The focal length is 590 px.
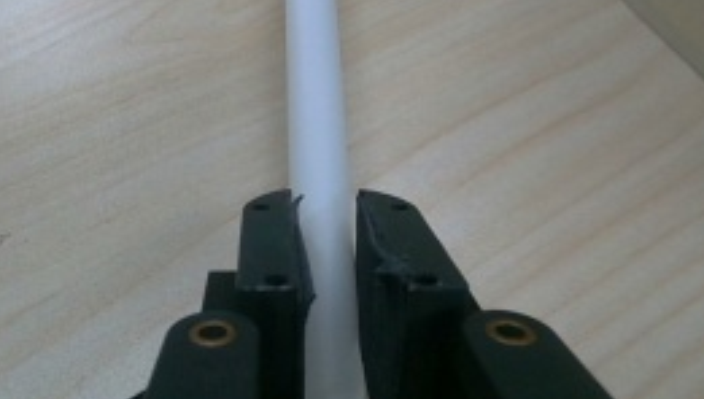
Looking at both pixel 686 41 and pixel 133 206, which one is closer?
pixel 133 206

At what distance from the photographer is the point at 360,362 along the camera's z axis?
90mm

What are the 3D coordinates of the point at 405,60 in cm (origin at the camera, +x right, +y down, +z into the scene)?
(1.3, -3.5, 15.2)

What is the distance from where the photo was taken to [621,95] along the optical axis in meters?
0.155

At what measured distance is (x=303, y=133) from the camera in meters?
0.111

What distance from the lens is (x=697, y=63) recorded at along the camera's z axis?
160 millimetres

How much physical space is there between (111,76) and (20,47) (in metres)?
0.026

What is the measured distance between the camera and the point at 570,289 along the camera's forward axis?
128mm

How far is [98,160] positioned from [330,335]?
0.072 metres

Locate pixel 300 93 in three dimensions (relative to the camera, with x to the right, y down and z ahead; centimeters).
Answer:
(-1.1, -2.2, 11.9)

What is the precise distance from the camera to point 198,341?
0.219 ft

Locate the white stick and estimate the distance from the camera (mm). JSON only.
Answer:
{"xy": [314, 122], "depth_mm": 113}

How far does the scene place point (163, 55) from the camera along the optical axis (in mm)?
144

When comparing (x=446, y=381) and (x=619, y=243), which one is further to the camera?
(x=619, y=243)

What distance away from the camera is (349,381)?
87 millimetres

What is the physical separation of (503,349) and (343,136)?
0.058 m

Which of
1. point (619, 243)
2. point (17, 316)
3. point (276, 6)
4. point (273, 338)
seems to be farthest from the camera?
point (276, 6)
